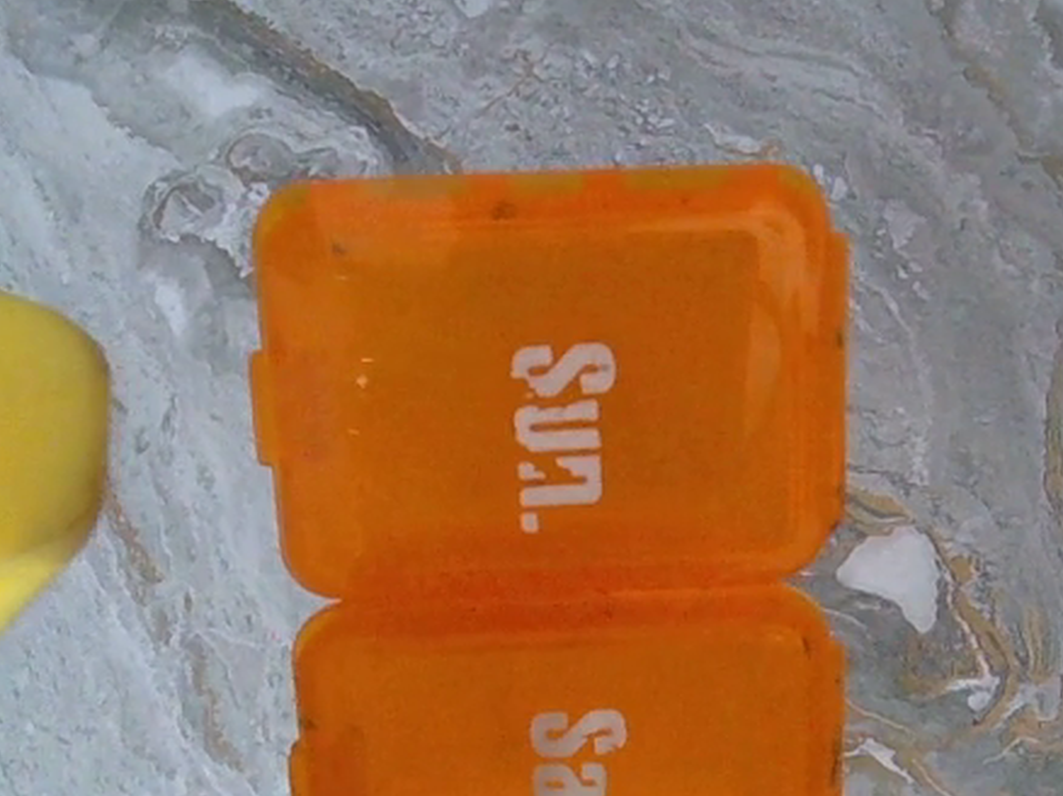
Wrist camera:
A grasp on the white fleck at (894, 566) requires a jaw opening of about 0.7 inches.
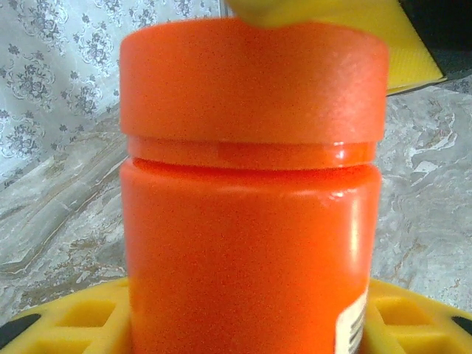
A grasp on the cap requires a jaw opening of about 0.8 inches.
